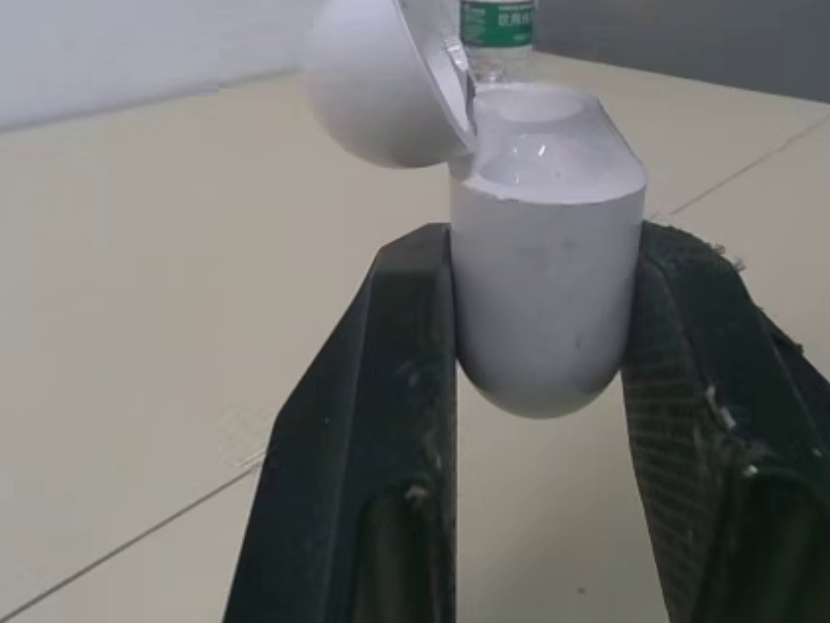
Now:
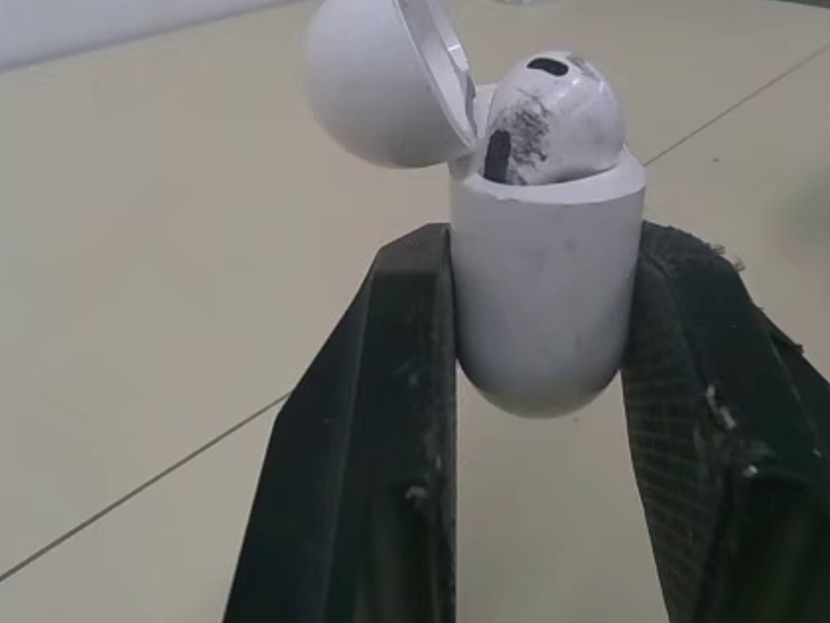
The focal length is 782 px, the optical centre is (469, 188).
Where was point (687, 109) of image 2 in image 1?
[652, 197]
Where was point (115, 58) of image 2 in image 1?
[60, 135]
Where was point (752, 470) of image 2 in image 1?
on the gripper
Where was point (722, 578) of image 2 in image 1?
on the gripper
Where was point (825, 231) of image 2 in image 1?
[797, 330]
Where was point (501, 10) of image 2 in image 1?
hidden
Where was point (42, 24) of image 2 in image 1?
out of view
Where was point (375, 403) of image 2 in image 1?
on the gripper
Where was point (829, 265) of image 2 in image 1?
hidden
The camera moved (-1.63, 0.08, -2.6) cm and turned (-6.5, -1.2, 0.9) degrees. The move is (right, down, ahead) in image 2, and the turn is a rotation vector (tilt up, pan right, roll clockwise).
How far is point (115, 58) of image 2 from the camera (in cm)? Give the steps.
Match in image 1: (60, 135)
Lens distortion: small
With the camera's turn undone = (60, 135) rotated by (6.5, 1.2, -0.9) degrees = (74, 52)
Disparity in x = 74 - 115 = -41 px
Pixels from centre = 74 - 469 = -395 px
Depth = (focal length * move right - pixels from centre * move ahead) / disparity = (782 * (-1.63) - (-395) * (-2.6)) / (-41) = (-1274.66 - 1027) / (-41) = -2301.66 / (-41) = 56.1 cm
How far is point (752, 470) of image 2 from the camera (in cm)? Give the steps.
Match in image 1: it moves with the camera, so can't triangulate
Depth ~ 5.9 cm
